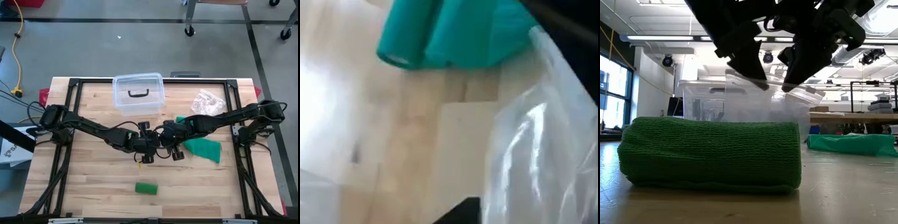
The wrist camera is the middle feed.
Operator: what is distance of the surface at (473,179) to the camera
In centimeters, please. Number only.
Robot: 24.2
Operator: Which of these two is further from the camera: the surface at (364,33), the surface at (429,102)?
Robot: surface at (364,33)
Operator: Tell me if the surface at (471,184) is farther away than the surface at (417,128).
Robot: no
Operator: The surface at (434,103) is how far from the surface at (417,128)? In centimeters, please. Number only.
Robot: 2.3
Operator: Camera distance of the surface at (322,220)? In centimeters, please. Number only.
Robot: 28.1
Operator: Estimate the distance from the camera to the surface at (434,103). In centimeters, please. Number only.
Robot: 28.0
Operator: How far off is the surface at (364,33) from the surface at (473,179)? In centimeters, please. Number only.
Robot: 17.8
